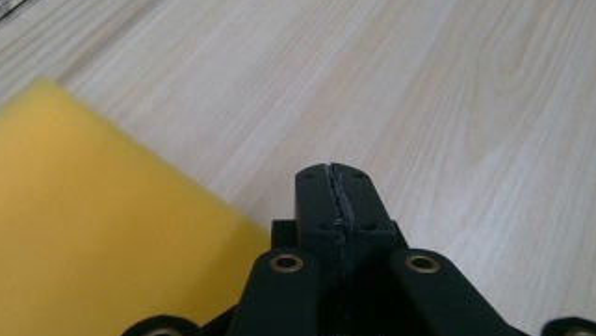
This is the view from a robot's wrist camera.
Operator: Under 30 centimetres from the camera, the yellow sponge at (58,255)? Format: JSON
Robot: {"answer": true}
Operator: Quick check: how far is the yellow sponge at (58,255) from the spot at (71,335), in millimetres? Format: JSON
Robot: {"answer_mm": 37}
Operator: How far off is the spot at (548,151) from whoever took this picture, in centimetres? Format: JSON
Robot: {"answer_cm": 16.9}
